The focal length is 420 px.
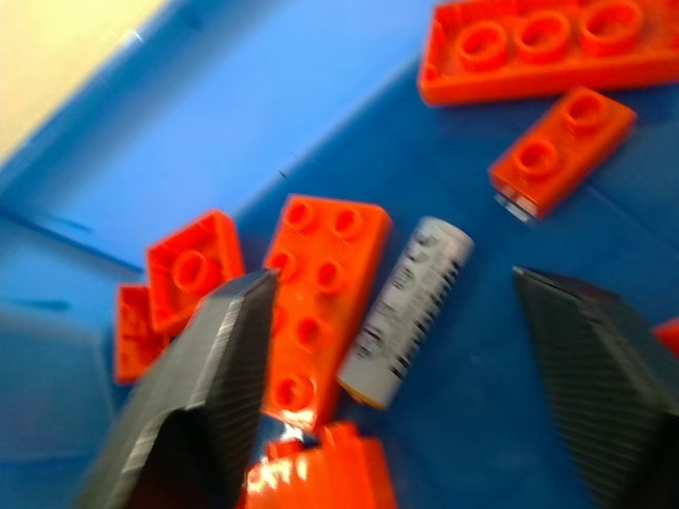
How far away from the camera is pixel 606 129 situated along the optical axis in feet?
0.311

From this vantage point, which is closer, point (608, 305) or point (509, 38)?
point (608, 305)

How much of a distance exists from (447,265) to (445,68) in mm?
57

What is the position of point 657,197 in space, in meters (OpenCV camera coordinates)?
(0.070, -0.012, 0.090)

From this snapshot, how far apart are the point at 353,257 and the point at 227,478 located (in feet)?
0.188

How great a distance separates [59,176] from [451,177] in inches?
4.08

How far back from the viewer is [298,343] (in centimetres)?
10.0

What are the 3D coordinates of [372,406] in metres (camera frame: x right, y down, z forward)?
(0.009, 0.037, 0.101)

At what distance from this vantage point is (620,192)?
0.094 metres

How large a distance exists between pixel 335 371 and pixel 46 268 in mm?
93

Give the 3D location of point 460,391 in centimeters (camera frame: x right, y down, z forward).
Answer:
(2.9, 3.1, 9.5)

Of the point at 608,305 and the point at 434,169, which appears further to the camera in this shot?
the point at 434,169

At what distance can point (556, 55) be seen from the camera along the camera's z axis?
0.335ft

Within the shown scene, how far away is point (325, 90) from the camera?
12.8 centimetres

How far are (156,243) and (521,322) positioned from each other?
105 mm

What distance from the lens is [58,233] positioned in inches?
4.68

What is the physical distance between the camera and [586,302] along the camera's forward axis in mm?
73

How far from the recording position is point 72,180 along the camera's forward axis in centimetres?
11.0

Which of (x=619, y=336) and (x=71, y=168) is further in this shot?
(x=71, y=168)

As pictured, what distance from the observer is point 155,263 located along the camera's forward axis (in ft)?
0.420

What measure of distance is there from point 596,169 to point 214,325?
92 millimetres
